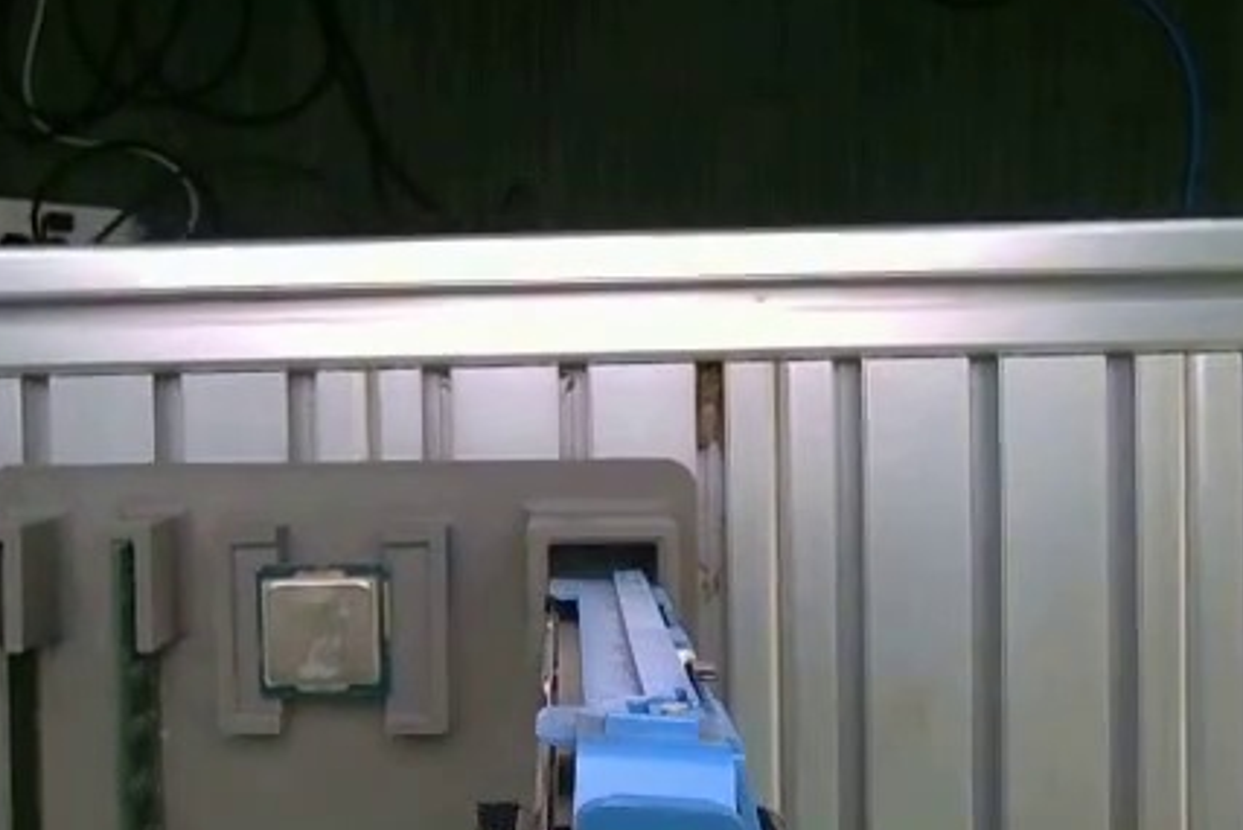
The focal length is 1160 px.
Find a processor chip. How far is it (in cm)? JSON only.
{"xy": [321, 613], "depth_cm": 31.9}
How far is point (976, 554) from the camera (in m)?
0.34
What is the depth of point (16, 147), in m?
1.18
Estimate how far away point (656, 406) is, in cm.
33.8
